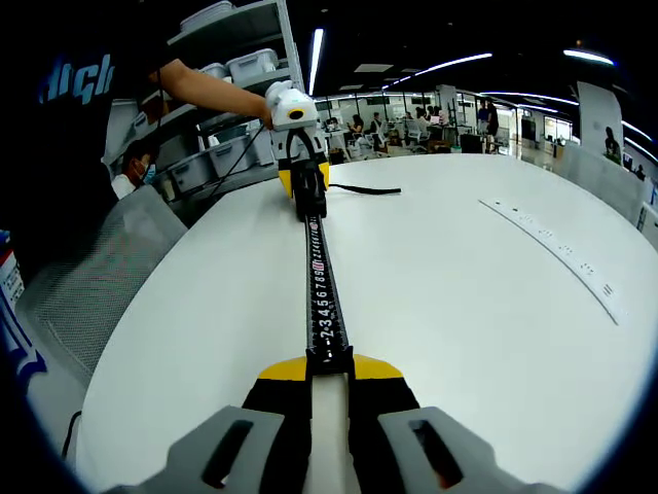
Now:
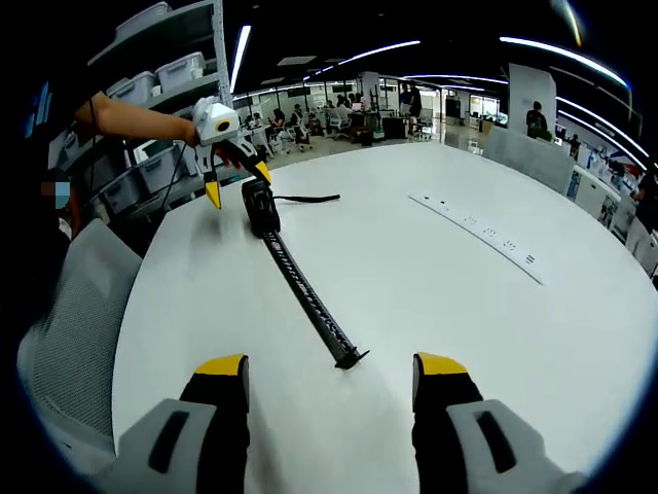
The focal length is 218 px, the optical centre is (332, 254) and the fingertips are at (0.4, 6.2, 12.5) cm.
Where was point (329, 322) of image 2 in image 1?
[334, 315]
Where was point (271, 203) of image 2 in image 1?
[320, 185]
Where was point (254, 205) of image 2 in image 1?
[298, 183]
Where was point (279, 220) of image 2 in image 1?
[325, 204]
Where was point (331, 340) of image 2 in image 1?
[321, 335]
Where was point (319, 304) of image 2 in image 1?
[332, 291]
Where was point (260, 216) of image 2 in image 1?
[303, 196]
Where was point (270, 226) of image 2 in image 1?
[315, 211]
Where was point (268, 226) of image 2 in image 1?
[313, 210]
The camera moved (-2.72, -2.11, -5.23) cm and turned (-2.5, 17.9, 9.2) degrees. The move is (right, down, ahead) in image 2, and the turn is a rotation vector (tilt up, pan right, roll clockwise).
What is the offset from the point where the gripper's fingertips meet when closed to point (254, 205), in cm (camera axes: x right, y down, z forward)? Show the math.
Match in image 1: (298, 183)
Lens distortion: too large to triangulate
Estimated depth ≈ 31.6 cm
Right of the camera ≈ -12.1 cm
Down from the camera ≈ -7.7 cm
Offset = (right, down, depth) − fingertips = (-12.1, -7.7, 31.6) − (0.4, 6.2, 12.5) = (-12.5, -13.9, 19.1) cm
Would the fingertips close on that exact spot? no
